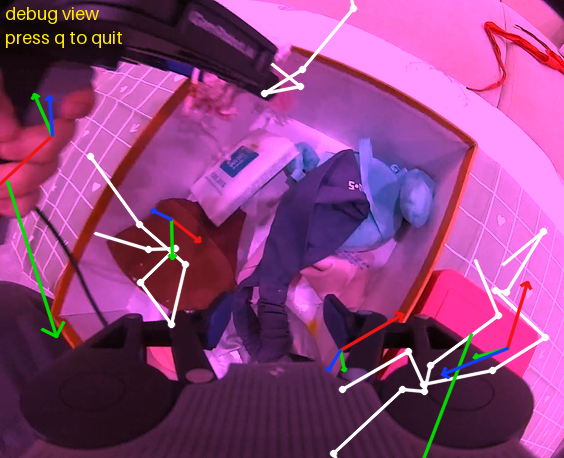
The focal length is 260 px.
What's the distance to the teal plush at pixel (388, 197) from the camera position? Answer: 8.5 in
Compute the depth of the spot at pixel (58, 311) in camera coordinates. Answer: 6.3 in
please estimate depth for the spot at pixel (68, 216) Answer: 12.0 in
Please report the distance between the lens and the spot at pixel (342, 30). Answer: 12.0 in
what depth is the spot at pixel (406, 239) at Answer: 8.7 in
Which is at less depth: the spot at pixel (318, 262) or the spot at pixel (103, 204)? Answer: The spot at pixel (103, 204)
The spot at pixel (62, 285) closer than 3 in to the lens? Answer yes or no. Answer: No
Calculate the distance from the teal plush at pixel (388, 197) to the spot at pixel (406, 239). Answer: 1.7 in
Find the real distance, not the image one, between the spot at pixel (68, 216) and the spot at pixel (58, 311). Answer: 8.5 in
